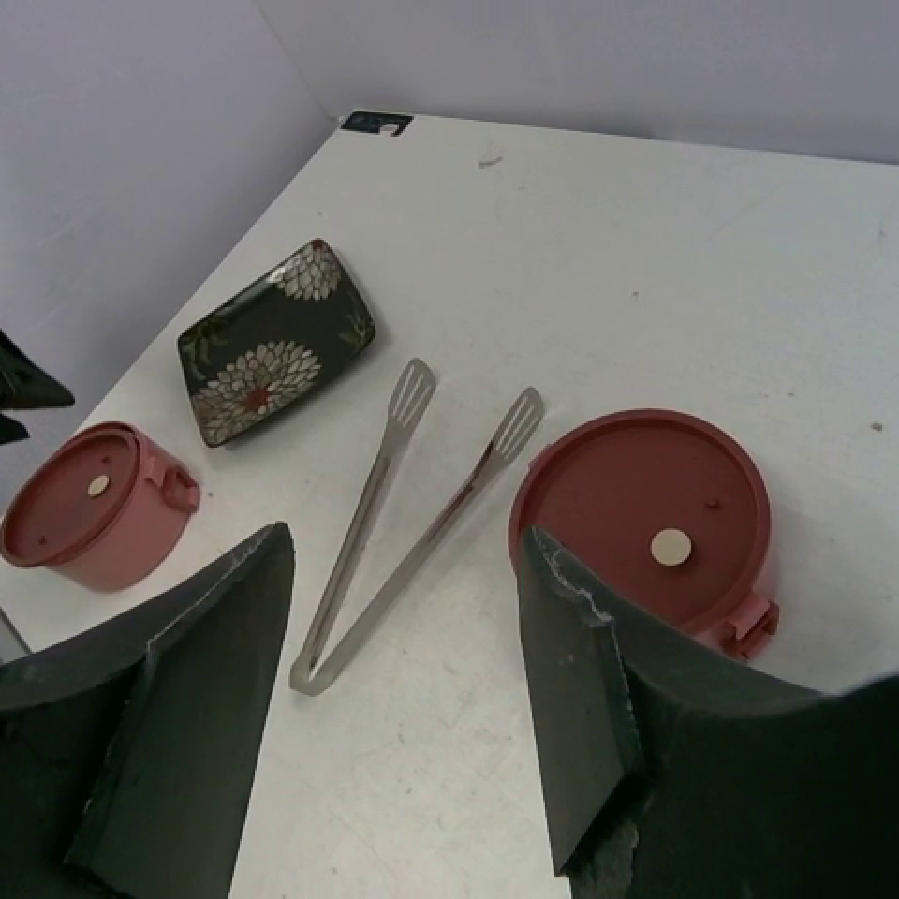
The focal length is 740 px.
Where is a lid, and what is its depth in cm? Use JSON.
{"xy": [652, 497], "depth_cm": 42.0}
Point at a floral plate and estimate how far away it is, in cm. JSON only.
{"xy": [278, 341], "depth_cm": 73.3}
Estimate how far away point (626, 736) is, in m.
0.071
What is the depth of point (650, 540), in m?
0.408
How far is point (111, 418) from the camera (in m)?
0.803
